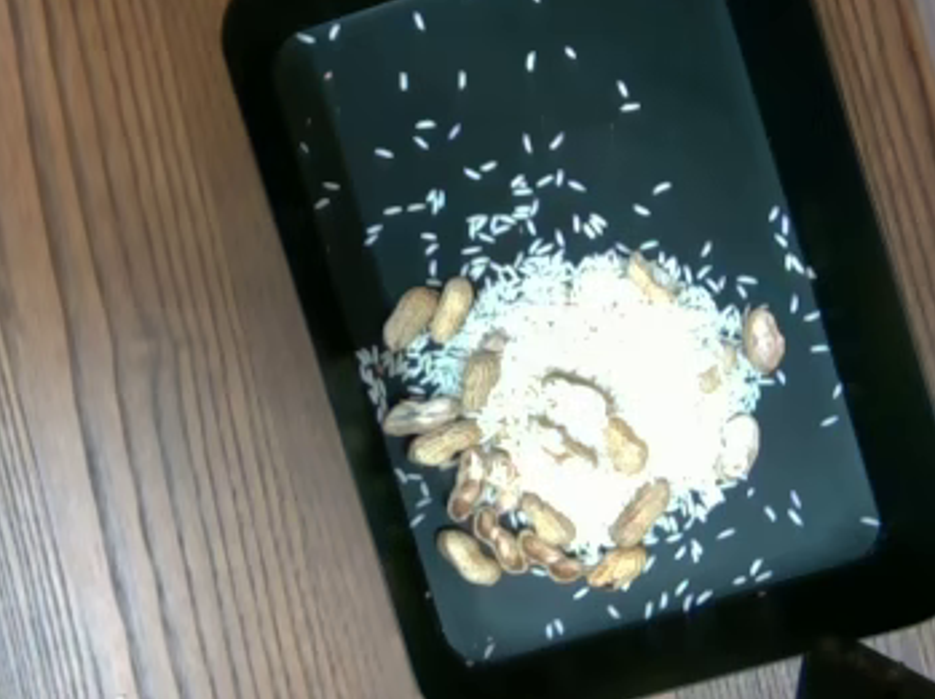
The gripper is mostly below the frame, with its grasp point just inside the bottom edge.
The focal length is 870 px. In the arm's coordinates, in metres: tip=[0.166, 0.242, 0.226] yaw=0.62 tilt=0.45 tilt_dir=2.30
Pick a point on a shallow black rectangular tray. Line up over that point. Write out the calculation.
Shallow black rectangular tray: at (893, 579)
Where the gripper would land: (413, 448)
Gap right in the picture ~ 0.174 m
Gap up in the picture ~ -0.044 m
Picture right, in the arm's axes = (cos(yaw), sin(yaw)) = (cos(0.62), sin(0.62)) = (0.814, 0.581)
Picture up, in the arm's axes = (-sin(yaw), cos(yaw)) = (-0.581, 0.814)
Move = gap right * picture right + gap up * picture up = 0.174 * (0.814, 0.581) + (-0.044) * (-0.581, 0.814) = (0.167, 0.065) m
New position = tip + move = (0.166, 0.242) + (0.167, 0.065) = (0.333, 0.307) m
Length of the move = sqrt(0.167**2 + 0.065**2) = 0.179 m
Lined up to begin with (within 0.02 m)? 0.179 >= 0.02, so no
